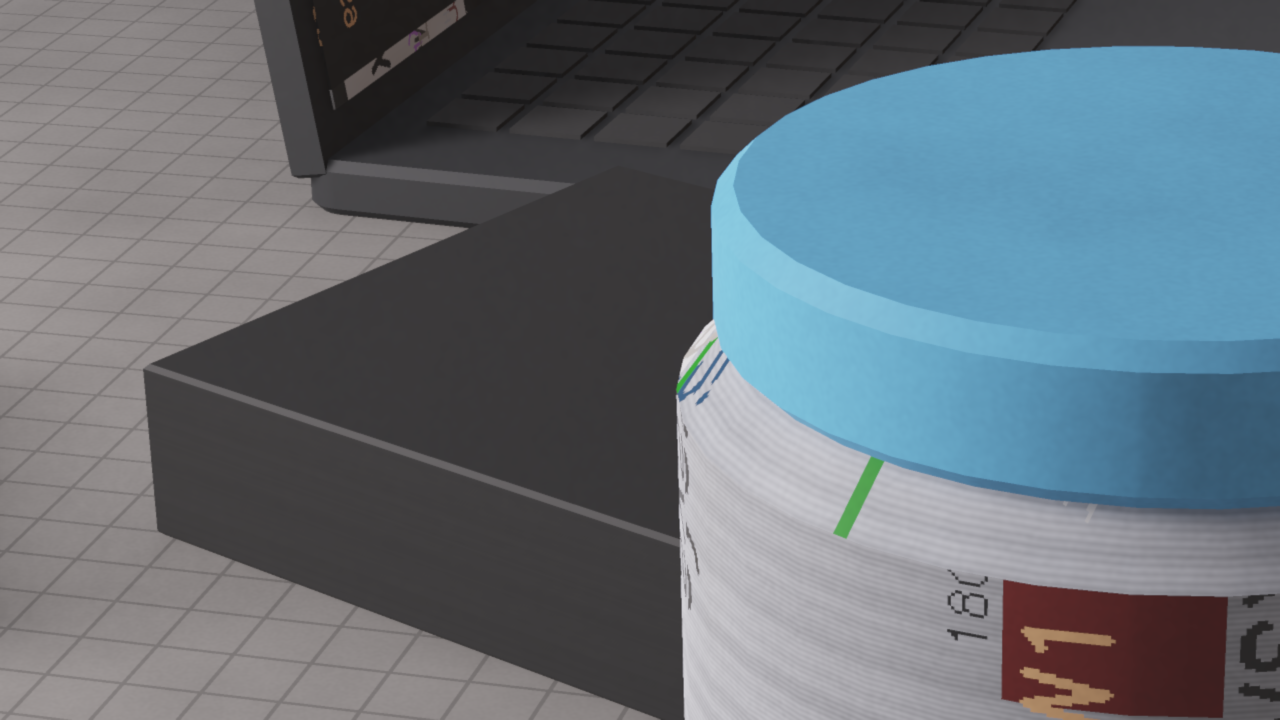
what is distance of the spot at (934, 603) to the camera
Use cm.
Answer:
About 28.7 centimetres
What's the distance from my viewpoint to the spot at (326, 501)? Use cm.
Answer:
About 54.6 centimetres
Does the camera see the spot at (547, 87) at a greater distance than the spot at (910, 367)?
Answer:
Yes
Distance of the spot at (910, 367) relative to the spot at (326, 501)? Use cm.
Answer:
About 27.1 centimetres
